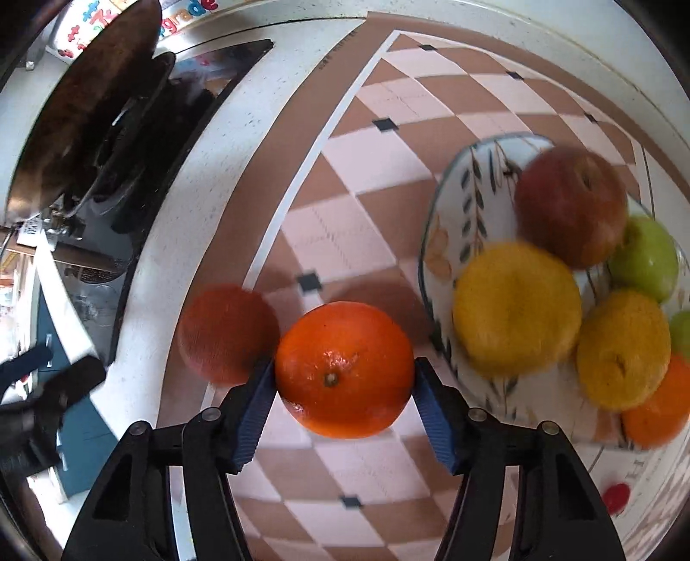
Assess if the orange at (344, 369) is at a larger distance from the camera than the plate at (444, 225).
No.
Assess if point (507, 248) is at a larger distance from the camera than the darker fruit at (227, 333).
No.
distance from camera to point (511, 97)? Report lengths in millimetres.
137 mm.
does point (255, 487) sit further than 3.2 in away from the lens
Yes.
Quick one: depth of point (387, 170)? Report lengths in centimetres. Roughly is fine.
15 cm.
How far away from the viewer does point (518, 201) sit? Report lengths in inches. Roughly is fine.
4 in.
